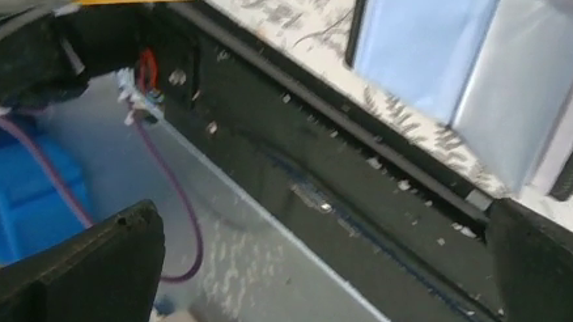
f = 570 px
Operator question: is the wallet seen at x=513, y=55 on the right of the gripper?
(a) Yes
(b) No
a
What's the approach-axis offset to the wallet seen at x=513, y=55 from the fingertips?
(a) 26 centimeters
(b) 12 centimeters
(c) 54 centimeters
(d) 112 centimeters
b
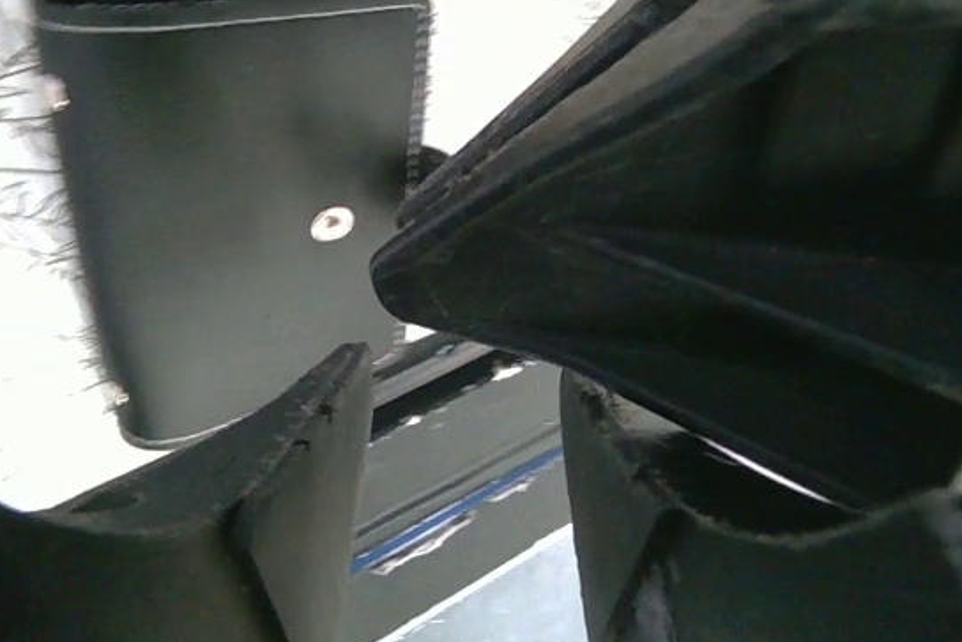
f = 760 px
Operator question: is the wallet seen at x=236, y=91 on the right of the gripper?
(a) Yes
(b) No
b
What's the approach-axis offset to the wallet seen at x=236, y=91 from the fingertips?
(a) 4 centimeters
(b) 2 centimeters
(c) 8 centimeters
a
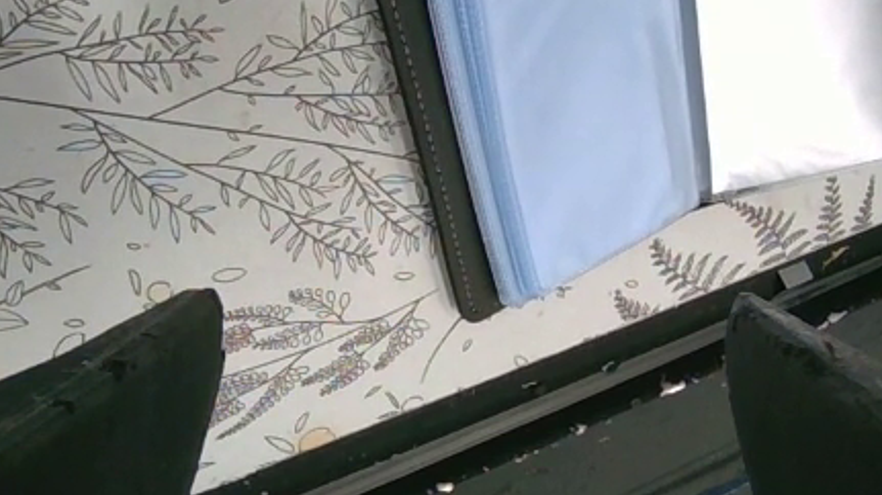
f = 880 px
Operator question: is the wallet seen at x=567, y=70 on the right of the gripper?
(a) Yes
(b) No
a
What's the approach-axis offset to the wallet seen at x=567, y=70 from the fingertips?
(a) 5 centimeters
(b) 3 centimeters
(c) 16 centimeters
(d) 9 centimeters
d
